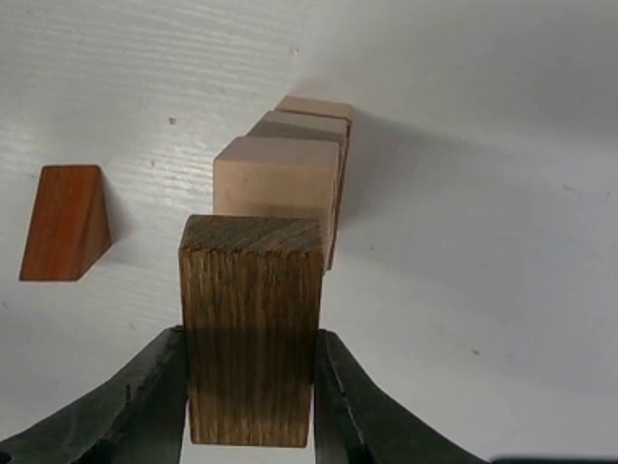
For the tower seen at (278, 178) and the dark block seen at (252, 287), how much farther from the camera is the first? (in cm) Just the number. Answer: 2.1
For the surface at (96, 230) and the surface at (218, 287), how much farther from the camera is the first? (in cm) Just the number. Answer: 16.3
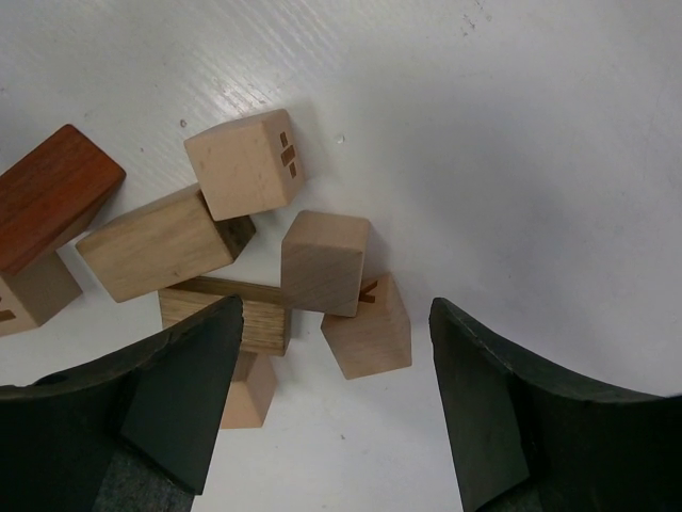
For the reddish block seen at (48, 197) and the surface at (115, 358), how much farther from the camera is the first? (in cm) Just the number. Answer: 7.4
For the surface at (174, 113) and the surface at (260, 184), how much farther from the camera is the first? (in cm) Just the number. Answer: 2.2
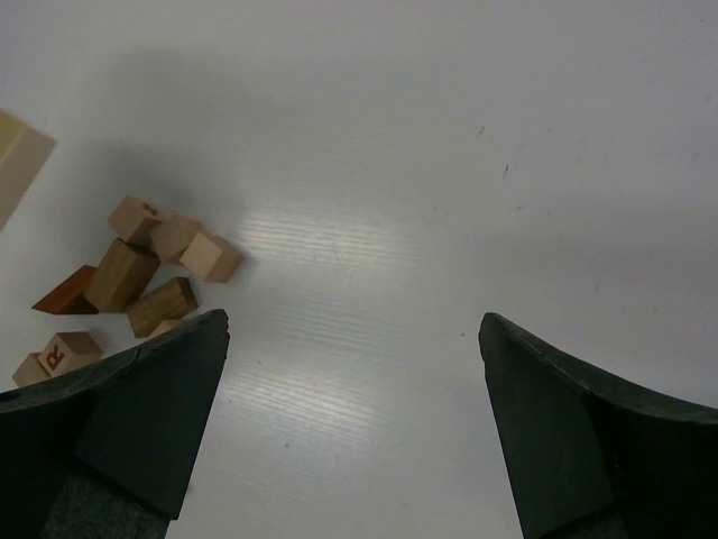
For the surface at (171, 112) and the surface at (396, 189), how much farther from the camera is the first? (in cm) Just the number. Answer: 6.6
